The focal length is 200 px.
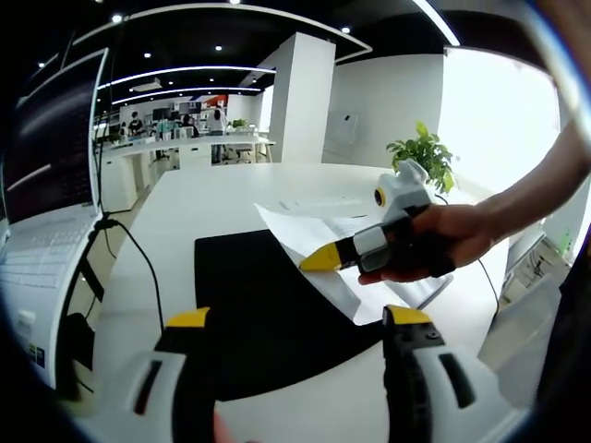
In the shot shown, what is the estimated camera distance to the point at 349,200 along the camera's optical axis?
67.5cm

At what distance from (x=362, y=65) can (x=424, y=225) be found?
3.964 meters

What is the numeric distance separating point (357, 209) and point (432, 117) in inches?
97.64

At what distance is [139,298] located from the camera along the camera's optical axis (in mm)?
215

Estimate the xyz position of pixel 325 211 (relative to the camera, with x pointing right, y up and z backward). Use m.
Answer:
(0.080, 0.028, -0.566)

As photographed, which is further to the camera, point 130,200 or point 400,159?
point 130,200

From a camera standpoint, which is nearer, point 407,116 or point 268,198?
point 268,198

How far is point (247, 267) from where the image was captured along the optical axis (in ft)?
1.077

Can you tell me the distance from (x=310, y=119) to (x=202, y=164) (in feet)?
5.759

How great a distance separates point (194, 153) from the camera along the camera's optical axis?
6.457 feet

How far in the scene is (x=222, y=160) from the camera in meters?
4.124

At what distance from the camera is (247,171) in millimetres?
901

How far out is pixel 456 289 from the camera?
298 millimetres

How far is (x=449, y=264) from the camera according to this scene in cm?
15.8

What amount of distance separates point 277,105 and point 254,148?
1.248 m

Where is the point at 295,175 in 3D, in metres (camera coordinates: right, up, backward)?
(-0.010, 0.212, -0.890)

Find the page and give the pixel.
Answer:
[305, 236]

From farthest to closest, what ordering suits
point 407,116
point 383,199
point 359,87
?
point 359,87
point 407,116
point 383,199

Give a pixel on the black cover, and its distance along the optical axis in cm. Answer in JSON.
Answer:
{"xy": [250, 295], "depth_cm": 27.3}
